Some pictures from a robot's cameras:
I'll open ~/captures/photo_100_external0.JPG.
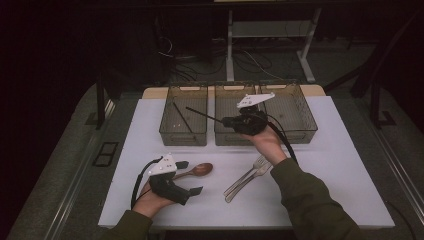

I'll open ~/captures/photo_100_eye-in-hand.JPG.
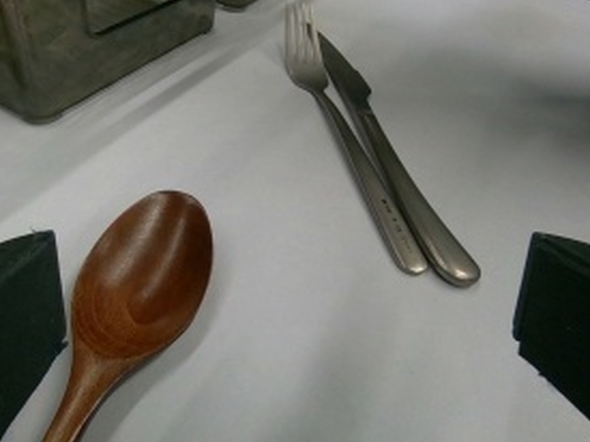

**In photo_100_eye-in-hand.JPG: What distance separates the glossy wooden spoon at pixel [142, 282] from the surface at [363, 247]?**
9.5 cm or so.

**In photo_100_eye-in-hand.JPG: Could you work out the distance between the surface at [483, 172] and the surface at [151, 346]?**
19.5 cm or so.

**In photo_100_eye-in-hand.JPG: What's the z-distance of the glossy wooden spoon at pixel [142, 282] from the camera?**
Somewhere near 14.3 cm.

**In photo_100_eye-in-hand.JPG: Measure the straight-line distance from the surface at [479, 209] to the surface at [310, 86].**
About 11.5 cm, straight-line.

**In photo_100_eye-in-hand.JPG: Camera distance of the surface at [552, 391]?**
It's roughly 17.1 cm from the lens.

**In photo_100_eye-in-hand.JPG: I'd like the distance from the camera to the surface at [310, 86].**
27.4 cm or so.

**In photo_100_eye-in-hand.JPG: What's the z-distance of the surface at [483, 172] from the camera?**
Somewhere near 25.5 cm.

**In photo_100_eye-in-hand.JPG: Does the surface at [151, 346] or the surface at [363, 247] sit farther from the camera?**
I'd go with the surface at [363, 247].

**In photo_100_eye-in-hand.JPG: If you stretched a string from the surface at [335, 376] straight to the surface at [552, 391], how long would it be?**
approx 7.7 cm

